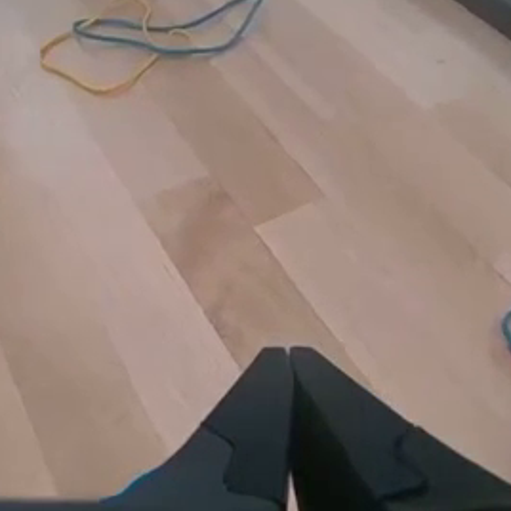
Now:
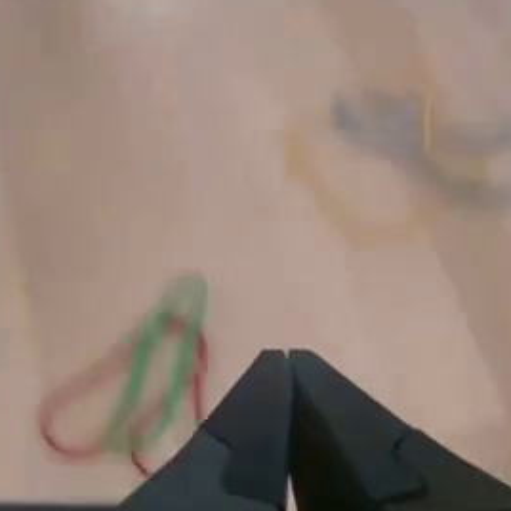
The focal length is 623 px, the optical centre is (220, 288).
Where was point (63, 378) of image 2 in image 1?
out of view
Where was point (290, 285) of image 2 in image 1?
[41, 128]
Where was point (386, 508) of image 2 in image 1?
on the gripper
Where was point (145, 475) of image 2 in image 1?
out of view
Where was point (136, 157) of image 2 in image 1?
out of view
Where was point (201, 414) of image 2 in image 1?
out of view
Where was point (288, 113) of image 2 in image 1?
[41, 37]
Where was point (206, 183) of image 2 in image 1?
out of view
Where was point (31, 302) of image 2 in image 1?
out of view
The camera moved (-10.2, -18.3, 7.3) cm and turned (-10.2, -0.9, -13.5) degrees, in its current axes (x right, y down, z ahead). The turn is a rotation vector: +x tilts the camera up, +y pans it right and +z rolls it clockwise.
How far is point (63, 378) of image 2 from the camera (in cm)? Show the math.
Match in image 1: out of view, so can't triangulate
Depth by eye ≈ 25.5 cm
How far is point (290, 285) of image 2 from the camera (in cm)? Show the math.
Match in image 1: (41, 128)
Lens distortion: small
Corrected for the turn = (41, 128) rotated by (10.2, 0.9, 13.5) degrees = (98, -35)
Shift in y = -35 − 285 = -320 px
Pixels from centre = -35 − 288 = -323 px
Depth = (focal length × move down − pixels from centre × move ahead) ÷ shift = (623 × (-18.3) − (-323) × 7.3) ÷ (-320) = (-11400.9 − (-2357.9)) ÷ (-320) = -9043 ÷ (-320) = 28.3 cm
